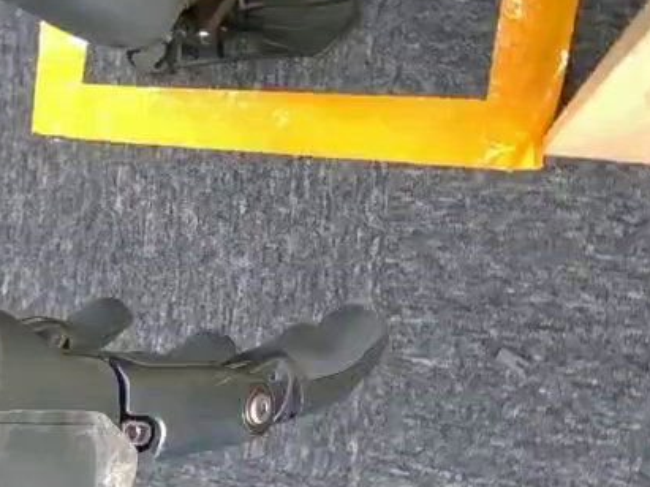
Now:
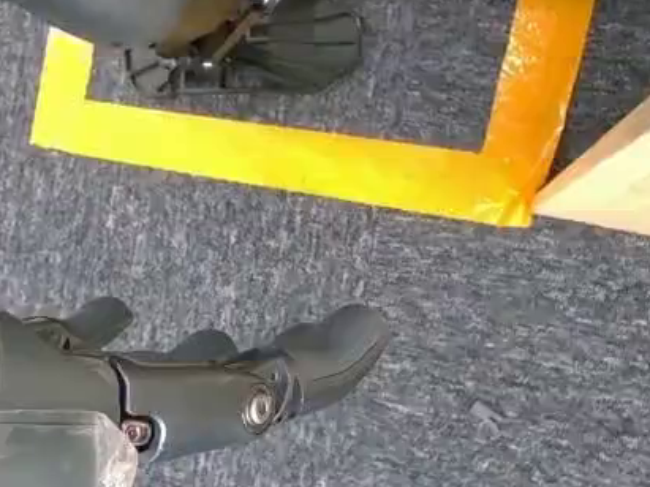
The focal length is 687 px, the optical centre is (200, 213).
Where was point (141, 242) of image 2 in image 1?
[151, 221]
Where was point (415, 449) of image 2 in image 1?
[443, 402]
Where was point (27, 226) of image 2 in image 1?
[36, 216]
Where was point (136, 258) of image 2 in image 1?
[147, 237]
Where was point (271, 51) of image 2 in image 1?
[266, 16]
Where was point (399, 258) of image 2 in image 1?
[412, 212]
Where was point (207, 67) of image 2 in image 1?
[204, 36]
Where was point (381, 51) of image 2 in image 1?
[377, 6]
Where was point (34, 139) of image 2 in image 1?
[34, 128]
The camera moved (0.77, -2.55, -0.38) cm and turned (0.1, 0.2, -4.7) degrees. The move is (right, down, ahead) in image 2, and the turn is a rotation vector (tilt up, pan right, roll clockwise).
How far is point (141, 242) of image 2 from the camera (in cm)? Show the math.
In image 1: (151, 221)
Lens distortion: small
Corrected for the turn = (151, 221) rotated by (-0.1, -0.2, 4.7) degrees = (148, 218)
Shift in y = 218 - 242 = -24 px
Pixels from centre = 218 - 213 = 5 px
Depth = (focal length × move down - pixels from centre × move ahead) / shift = (687 × (-2.55) - 5 × (-0.38)) / (-24) = (-1751.85 - (-1.9)) / (-24) = -1749.95 / (-24) = 72.9 cm
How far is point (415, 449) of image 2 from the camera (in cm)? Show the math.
In image 1: (443, 402)
Lens distortion: small
Corrected for the turn = (443, 402) rotated by (-0.1, -0.2, 4.7) degrees = (424, 422)
Shift in y = 422 - 449 = -27 px
Pixels from centre = 422 - 213 = 209 px
Depth = (focal length × move down - pixels from centre × move ahead) / shift = (687 × (-2.55) - 209 × (-0.38)) / (-27) = (-1751.85 - (-79.42)) / (-27) = -1672.43 / (-27) = 61.9 cm
